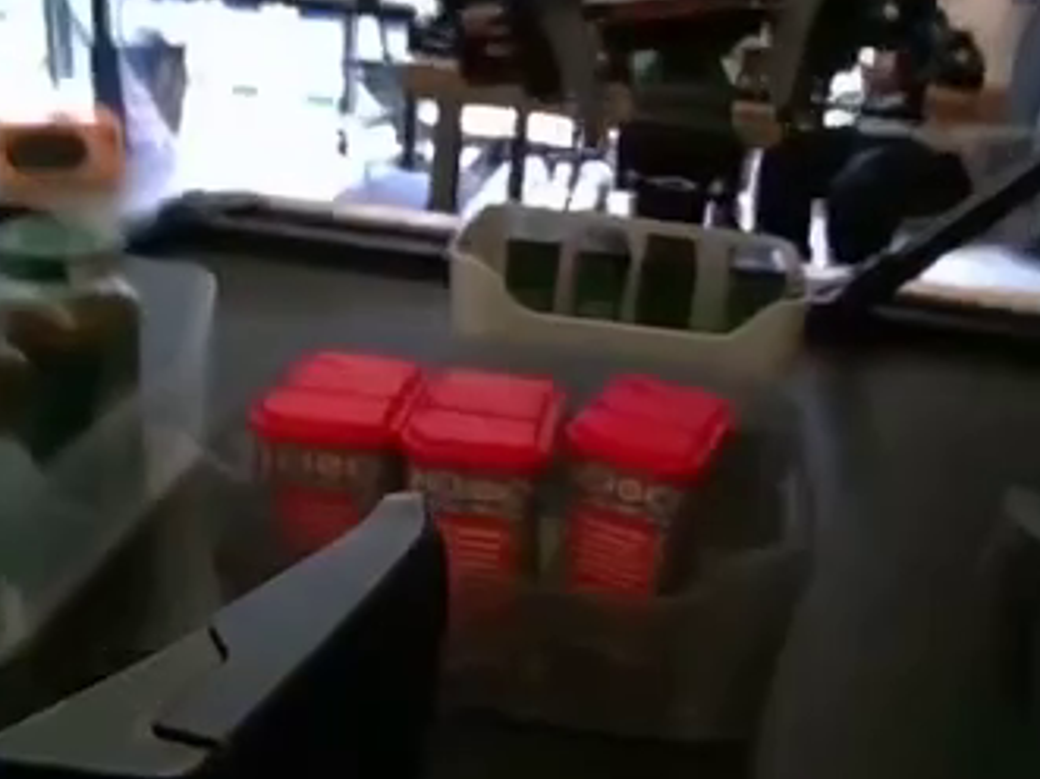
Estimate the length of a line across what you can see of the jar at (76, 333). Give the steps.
Actual size ≈ 8.3 cm
Opposite edges: (51, 218), (96, 424)
Apparent size = √((96 − 51)² + (424 − 218)²) = 211 px
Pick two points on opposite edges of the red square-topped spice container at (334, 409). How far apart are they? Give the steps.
Actual size ≈ 4.6 cm
Opposite edges: (259, 441), (398, 466)
Apparent size = √((398 − 259)² + (466 − 441)²) = 141 px
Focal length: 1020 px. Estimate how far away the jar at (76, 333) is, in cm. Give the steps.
Depth = focal length × actual size / apparent size = 1020 × 8.3 / 211 = 40.1 cm
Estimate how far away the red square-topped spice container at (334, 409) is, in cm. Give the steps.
Depth = focal length × actual size / apparent size = 1020 × 4.6 / 141 = 33.3 cm
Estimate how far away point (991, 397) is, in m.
0.713
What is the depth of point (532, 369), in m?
0.516
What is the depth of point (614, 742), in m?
0.344
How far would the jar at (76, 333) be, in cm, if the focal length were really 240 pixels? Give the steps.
Depth = focal length × actual size / apparent size = 240 × 8.3 / 211 = 9.4 cm
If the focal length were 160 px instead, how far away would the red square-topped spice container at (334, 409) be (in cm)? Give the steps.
Depth = focal length × actual size / apparent size = 160 × 4.6 / 141 = 5.2 cm
